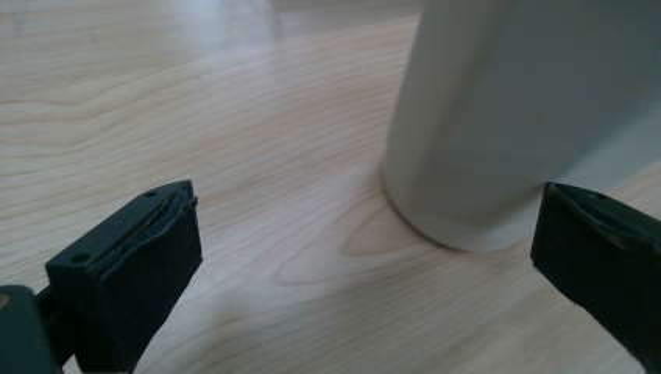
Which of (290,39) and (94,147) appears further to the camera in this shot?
(290,39)

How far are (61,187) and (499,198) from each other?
173 mm

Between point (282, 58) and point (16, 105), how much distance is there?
13.4cm

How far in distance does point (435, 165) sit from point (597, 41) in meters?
0.06

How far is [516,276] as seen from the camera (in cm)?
14.2

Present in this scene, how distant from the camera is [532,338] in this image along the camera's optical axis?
129 mm

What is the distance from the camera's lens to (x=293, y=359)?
0.381ft

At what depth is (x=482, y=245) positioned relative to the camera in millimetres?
142

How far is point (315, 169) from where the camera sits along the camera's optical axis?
161 mm

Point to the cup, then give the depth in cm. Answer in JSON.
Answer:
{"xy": [516, 117], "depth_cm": 9.4}

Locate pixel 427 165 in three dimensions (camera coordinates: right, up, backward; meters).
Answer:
(0.034, 0.008, -0.120)

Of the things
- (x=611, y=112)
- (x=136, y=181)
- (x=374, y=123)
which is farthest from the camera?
(x=374, y=123)

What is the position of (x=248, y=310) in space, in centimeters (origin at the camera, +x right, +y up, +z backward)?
(-3.0, -4.5, -12.3)

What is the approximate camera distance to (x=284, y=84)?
0.19 m

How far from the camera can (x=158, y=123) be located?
165 mm

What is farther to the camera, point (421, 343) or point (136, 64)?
point (136, 64)

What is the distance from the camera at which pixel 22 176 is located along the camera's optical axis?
0.14 m

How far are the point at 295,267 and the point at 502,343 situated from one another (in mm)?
84
